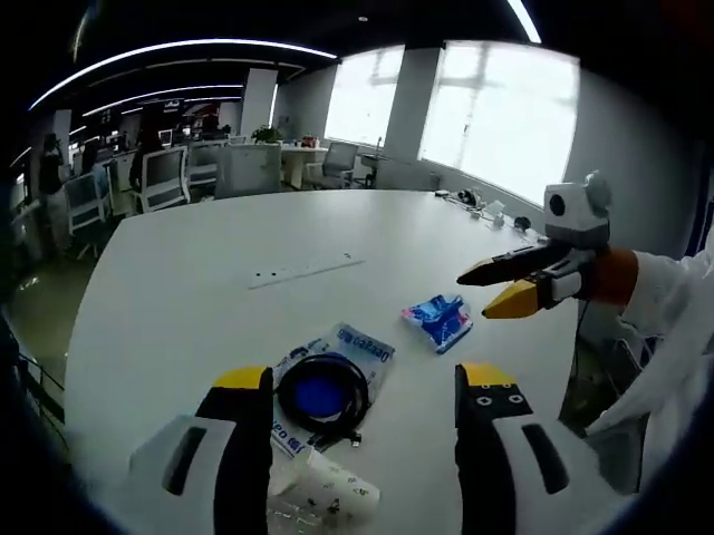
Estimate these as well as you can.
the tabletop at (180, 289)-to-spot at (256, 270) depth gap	11 cm
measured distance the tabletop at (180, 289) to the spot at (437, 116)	306 cm
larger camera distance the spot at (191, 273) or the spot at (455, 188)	the spot at (455, 188)
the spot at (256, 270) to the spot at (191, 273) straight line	16 cm
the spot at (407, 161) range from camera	287 cm
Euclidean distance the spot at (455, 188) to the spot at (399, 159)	93 cm
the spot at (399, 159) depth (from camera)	296 cm
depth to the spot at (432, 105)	237 cm
